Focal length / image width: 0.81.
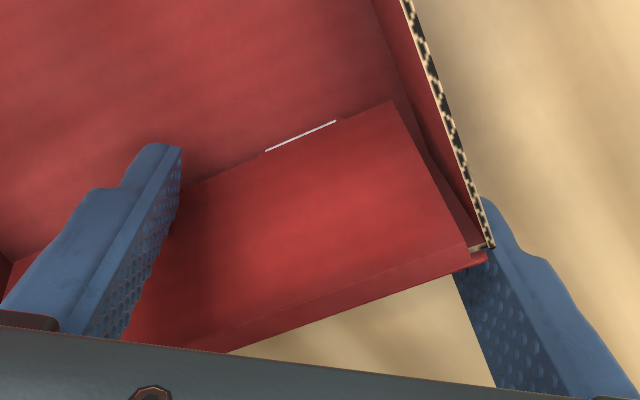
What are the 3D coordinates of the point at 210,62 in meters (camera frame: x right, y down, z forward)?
(-0.030, -0.038, 0.142)

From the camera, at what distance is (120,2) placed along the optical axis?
134 mm

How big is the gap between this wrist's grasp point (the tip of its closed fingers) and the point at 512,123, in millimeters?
62

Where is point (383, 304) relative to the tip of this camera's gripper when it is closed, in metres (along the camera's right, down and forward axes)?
(0.023, 0.038, 0.034)

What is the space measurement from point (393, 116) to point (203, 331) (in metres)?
0.074

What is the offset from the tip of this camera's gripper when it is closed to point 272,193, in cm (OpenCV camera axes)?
(-1.3, -0.2, -1.1)

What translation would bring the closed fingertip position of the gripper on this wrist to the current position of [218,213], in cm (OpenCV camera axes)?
(-2.8, 0.4, -0.7)

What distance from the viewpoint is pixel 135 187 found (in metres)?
0.118

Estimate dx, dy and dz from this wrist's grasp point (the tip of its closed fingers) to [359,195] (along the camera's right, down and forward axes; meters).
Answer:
(0.010, -0.001, -0.023)

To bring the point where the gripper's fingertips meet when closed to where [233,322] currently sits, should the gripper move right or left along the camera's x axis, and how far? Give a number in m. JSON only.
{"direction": "left", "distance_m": 0.020}

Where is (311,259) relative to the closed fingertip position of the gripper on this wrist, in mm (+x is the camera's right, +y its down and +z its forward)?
(-2, 14, -29)

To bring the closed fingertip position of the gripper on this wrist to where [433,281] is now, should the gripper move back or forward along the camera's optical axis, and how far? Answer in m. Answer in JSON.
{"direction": "forward", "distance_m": 0.029}

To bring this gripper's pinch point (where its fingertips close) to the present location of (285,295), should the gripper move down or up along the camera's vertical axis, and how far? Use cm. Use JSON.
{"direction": "down", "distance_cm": 2.2}

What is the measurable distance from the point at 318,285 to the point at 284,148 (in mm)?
47

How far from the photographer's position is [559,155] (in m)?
0.159

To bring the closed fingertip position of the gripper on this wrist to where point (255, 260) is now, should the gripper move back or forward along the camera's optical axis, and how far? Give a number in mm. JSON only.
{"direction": "back", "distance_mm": 22}

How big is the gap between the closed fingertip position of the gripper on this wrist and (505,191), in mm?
60

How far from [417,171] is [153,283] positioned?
0.076 meters

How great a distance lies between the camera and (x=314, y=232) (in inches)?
5.05

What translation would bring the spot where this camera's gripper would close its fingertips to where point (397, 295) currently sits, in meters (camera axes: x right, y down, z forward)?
(0.028, 0.034, 0.032)
